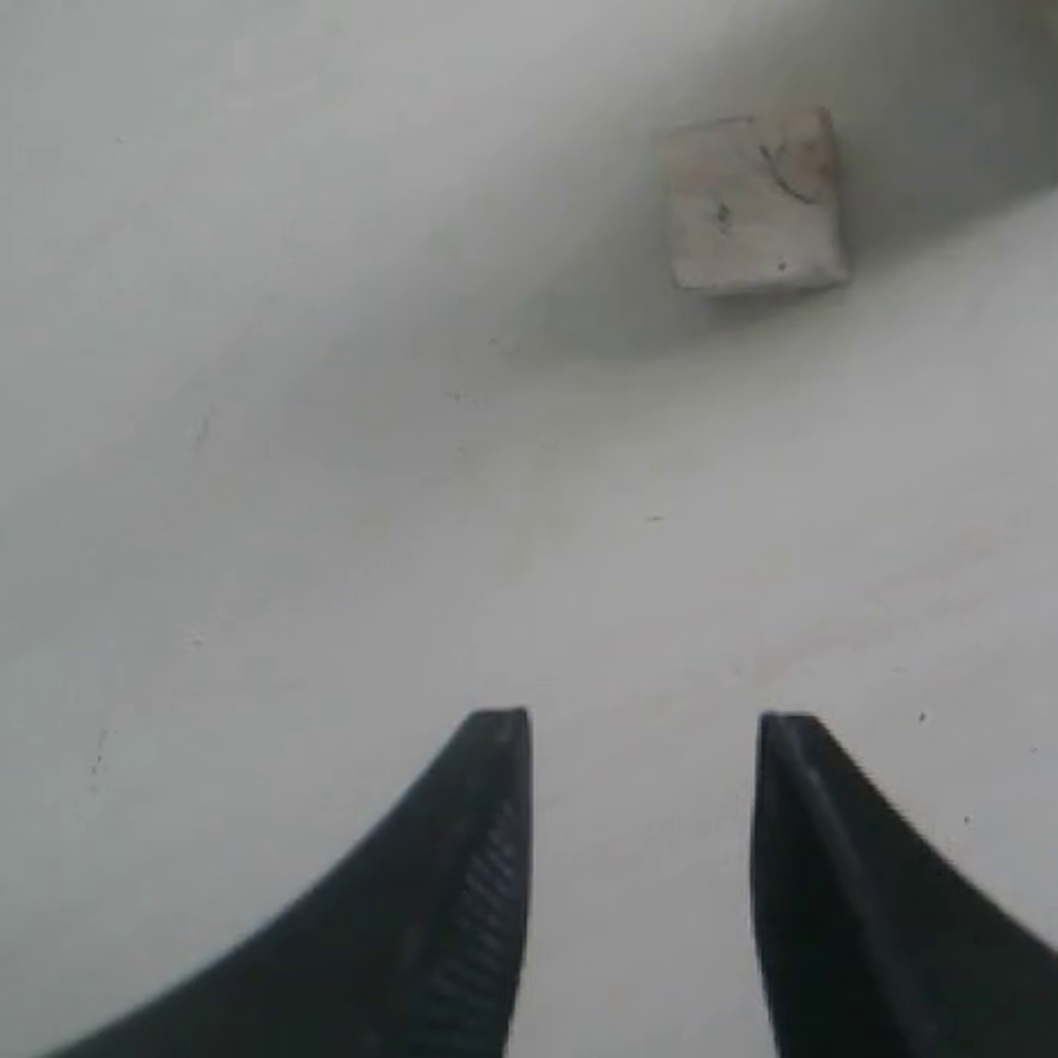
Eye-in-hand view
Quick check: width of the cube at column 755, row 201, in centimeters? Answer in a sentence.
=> From the image, the width of the cube at column 755, row 201 is estimated at 4.2 centimeters.
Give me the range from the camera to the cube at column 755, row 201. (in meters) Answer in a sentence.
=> Along the camera's viewing axis, the cube at column 755, row 201 is 0.267 meters out.
